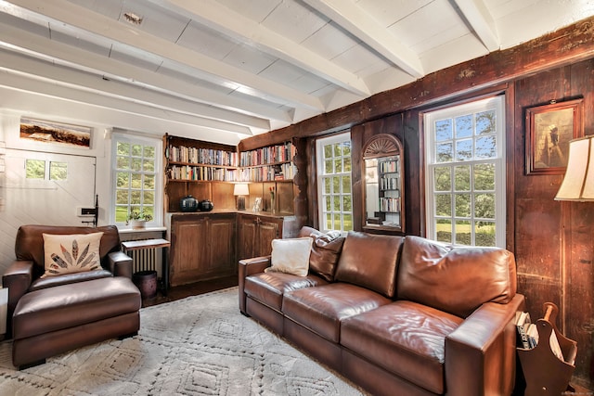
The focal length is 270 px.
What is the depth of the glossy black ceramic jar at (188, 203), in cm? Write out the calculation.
Edge pixels: (179, 203), (198, 203)
Real span ≈ 30.3 cm
Span in pixels = 198 - 179 = 19 px
Distance = focal length × real span / span in pixels = 270 × 30.3 / 19 = 430.6 cm
